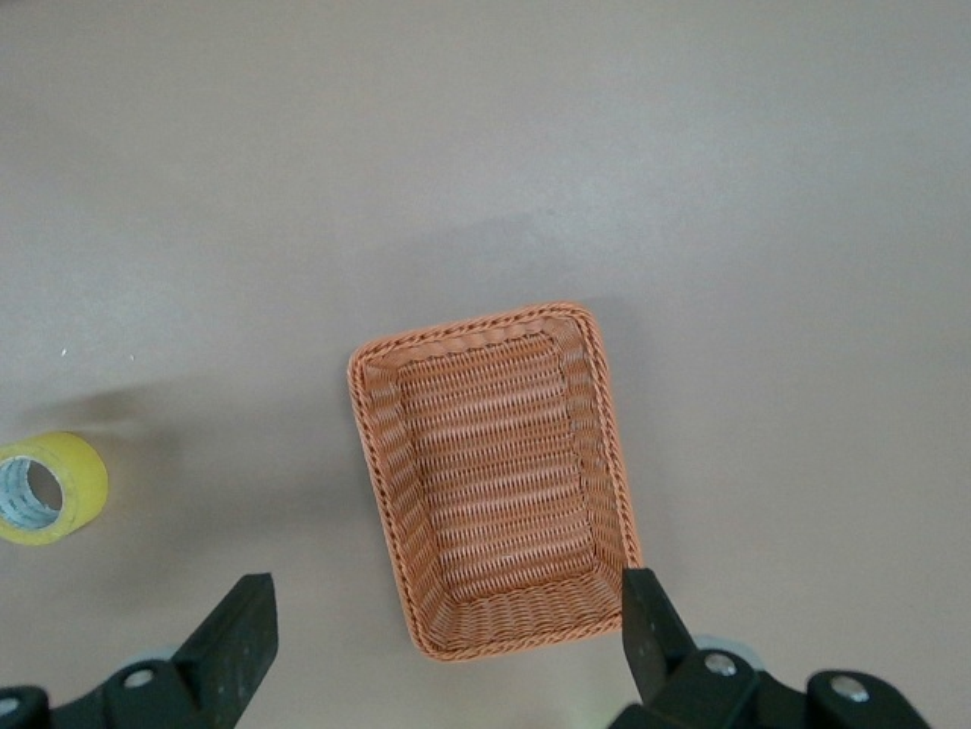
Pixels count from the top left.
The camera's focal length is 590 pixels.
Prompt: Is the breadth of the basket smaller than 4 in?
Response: Nope

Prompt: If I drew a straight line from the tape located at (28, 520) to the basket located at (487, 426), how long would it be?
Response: 19.6 in

